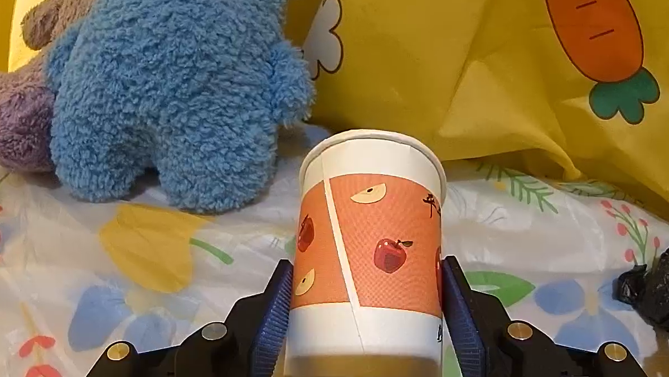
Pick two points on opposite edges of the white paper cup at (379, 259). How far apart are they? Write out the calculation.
True size ≈ 4.6 cm
Edges: (295, 257), (439, 261)
Size in the image = sqrt((439 - 295)^2 + (261 - 257)^2) = 144 px
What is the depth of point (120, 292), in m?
0.137
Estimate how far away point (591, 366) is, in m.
0.062
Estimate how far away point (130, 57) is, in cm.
14.5
